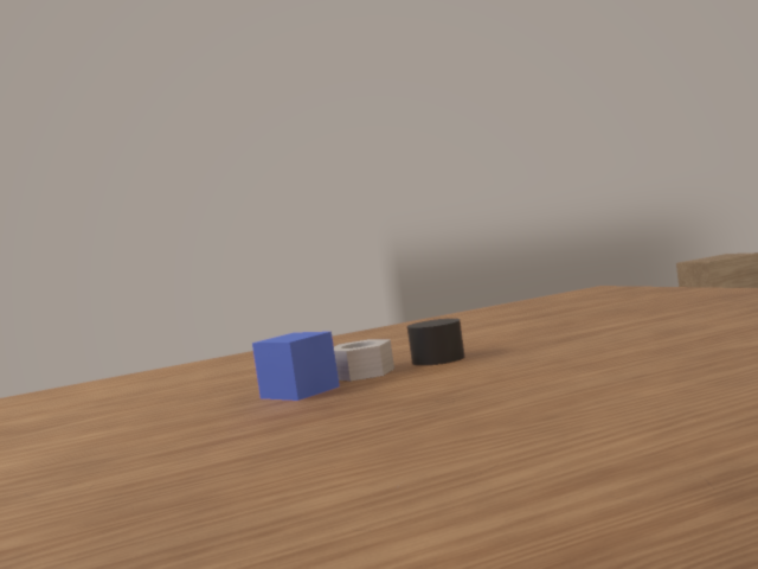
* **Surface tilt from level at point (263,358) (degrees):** 90
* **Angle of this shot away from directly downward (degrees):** 86
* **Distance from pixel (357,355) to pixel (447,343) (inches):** 2.1
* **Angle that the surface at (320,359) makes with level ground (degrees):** 90
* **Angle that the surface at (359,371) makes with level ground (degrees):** 90
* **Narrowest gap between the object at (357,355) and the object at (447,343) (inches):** 0.5
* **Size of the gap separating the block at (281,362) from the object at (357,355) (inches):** 0.5
